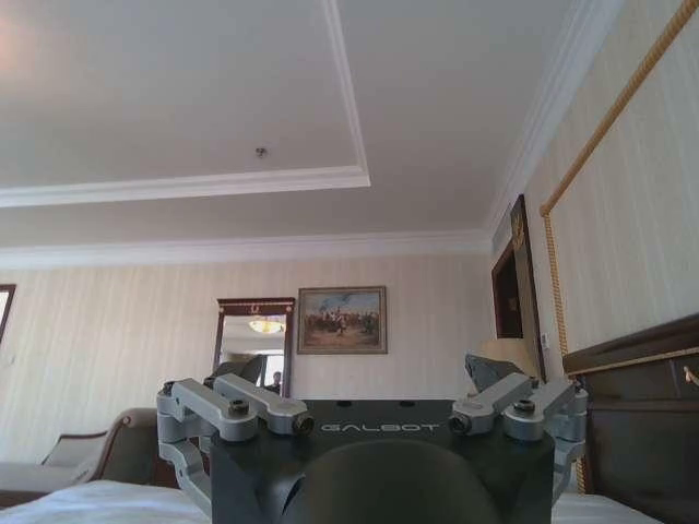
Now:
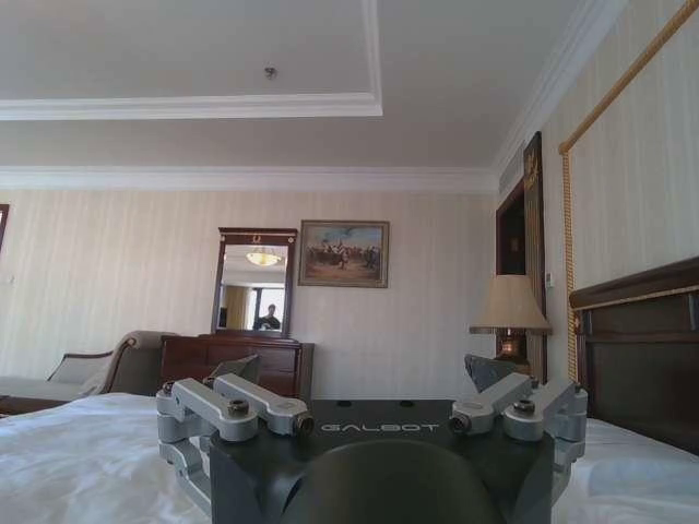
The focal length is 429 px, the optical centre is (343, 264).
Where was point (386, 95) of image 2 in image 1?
[372, 168]
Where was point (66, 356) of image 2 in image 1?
[61, 437]
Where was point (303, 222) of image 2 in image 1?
[300, 290]
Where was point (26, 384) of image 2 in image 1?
[17, 471]
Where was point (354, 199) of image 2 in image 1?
[350, 265]
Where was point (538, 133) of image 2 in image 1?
[521, 196]
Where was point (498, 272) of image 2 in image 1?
[498, 333]
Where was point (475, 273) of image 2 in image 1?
[476, 334]
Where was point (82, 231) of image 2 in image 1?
[84, 308]
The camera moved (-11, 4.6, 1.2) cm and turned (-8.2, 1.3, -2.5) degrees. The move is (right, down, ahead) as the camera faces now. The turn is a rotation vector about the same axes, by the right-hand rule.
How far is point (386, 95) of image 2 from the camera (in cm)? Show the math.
In image 1: (372, 168)
Lens distortion: small
Corrected for the turn = (372, 168) rotated by (8.2, -1.3, 2.5) degrees = (369, 102)
Parallax in x = 369 - 386 = -17 px
Pixels from centre = 369 - 343 = 26 px
Depth = (focal length * move right - pixels from centre * move ahead) / parallax = (429 * (-11) - 26 * 1.2) / (-17) = (-4719 - 31.2) / (-17) = -4750.2 / (-17) = 279.4 cm
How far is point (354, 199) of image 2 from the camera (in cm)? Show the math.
In image 1: (350, 265)
Lens distortion: small
Corrected for the turn = (350, 265) rotated by (8.2, -1.3, 2.5) degrees = (342, 203)
Parallax in x = 342 - 354 = -12 px
Pixels from centre = 342 - 343 = -1 px
Depth = (focal length * move right - pixels from centre * move ahead) / parallax = (429 * (-11) - (-1) * 1.2) / (-12) = (-4719 - (-1.2)) / (-12) = -4717.8 / (-12) = 393.2 cm
